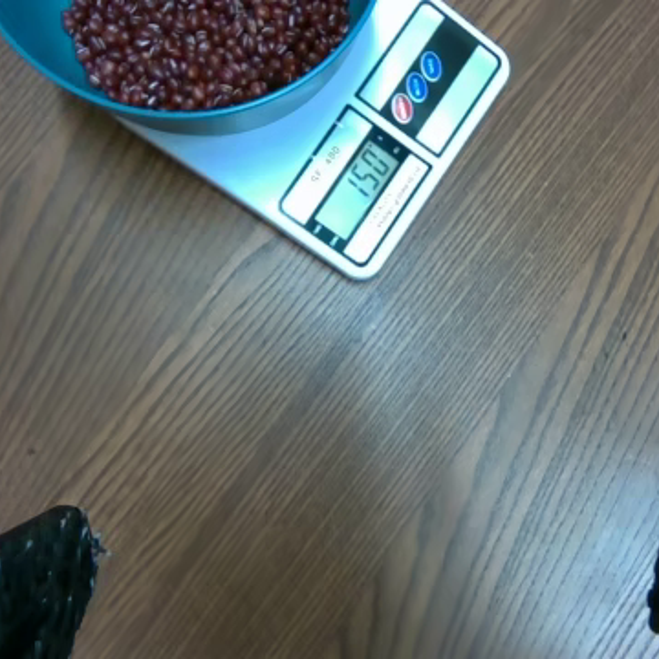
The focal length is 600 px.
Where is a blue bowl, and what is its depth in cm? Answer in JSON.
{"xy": [213, 121], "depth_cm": 24.2}
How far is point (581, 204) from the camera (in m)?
0.343
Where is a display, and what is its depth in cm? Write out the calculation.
Pixel: (368, 174)
Endpoints: (330, 229), (384, 150)
Span in the image = sqrt((384 - 330)**2 + (229 - 150)**2) = 96 px
Physical span ~ 5.1 cm
Distance from the camera = focal length * physical span / span in the image = 600 * 5.1 / 96 = 31.9 cm
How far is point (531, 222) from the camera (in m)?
0.339
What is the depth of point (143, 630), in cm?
30.7
